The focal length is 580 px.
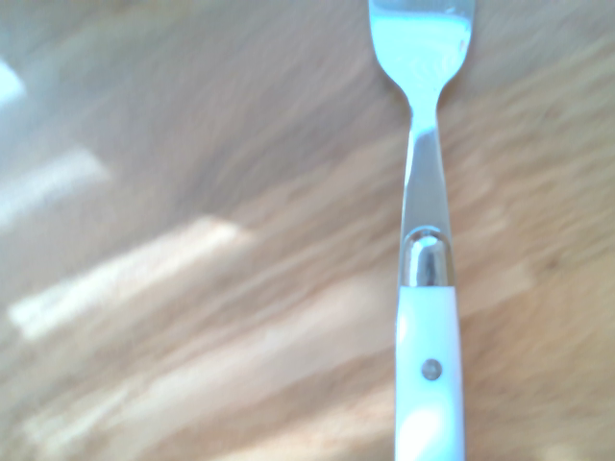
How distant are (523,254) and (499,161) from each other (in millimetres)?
24

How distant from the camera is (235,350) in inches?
5.98

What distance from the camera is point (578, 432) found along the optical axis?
0.475 feet

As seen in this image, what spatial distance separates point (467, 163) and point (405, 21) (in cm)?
3.8

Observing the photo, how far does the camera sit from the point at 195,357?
0.502ft

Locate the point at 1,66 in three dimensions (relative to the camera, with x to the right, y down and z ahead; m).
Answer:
(-0.081, -0.042, 0.155)

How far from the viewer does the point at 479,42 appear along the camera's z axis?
14.5cm

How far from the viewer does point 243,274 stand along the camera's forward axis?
15.1 centimetres

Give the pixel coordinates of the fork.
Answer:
[428,289]

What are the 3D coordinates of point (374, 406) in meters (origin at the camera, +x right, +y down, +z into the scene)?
(0.017, 0.046, 0.149)

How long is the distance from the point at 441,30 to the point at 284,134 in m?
0.046

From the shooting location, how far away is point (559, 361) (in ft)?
0.475

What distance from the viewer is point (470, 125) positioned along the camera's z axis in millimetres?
146

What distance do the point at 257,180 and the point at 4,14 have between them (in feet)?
0.262

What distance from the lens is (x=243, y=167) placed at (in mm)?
151
